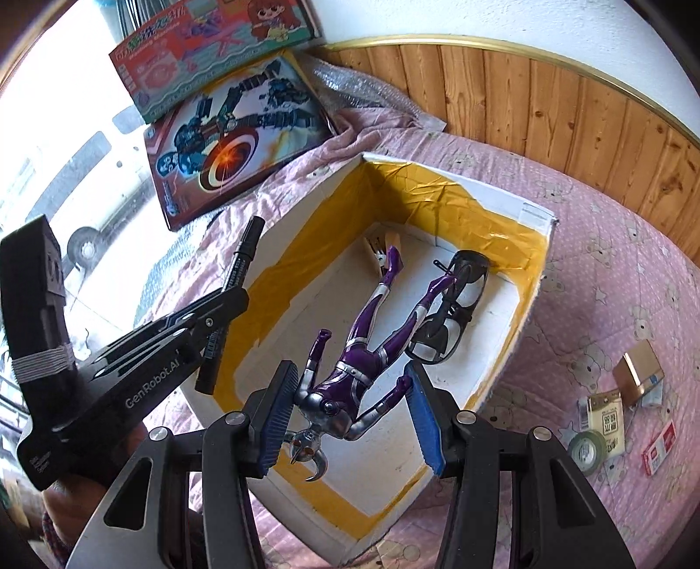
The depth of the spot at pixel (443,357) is 0.244 m.
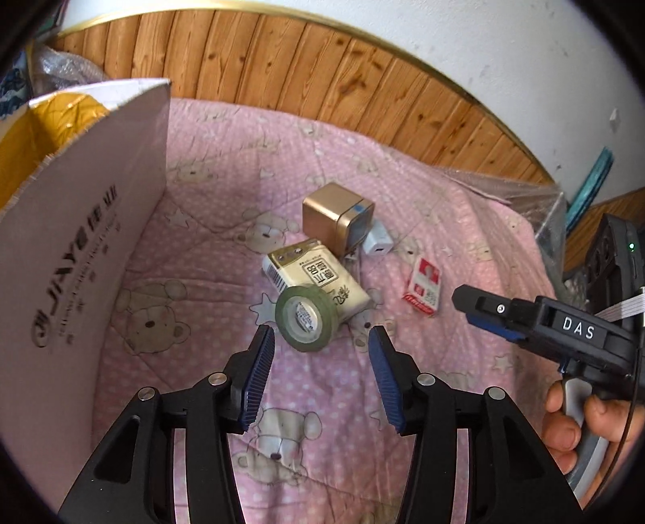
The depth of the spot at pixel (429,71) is 0.364 m.
